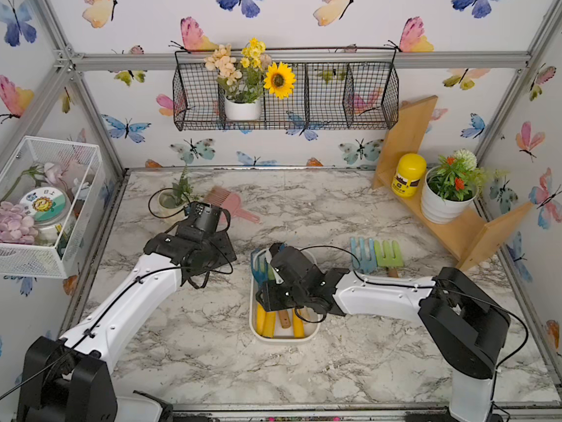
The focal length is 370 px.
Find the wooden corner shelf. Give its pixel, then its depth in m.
(465, 241), 0.956 m
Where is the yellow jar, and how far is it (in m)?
(411, 166), 0.995 m
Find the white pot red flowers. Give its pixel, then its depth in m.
(450, 185), 0.885 m
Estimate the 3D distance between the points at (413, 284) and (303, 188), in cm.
67.1
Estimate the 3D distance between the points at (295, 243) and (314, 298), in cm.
38.3
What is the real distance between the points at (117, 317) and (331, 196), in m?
0.81
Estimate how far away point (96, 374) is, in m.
0.40
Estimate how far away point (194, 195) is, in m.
1.03
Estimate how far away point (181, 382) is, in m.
0.82
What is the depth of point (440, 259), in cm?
102.4
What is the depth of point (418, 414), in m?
0.77
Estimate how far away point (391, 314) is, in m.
0.58
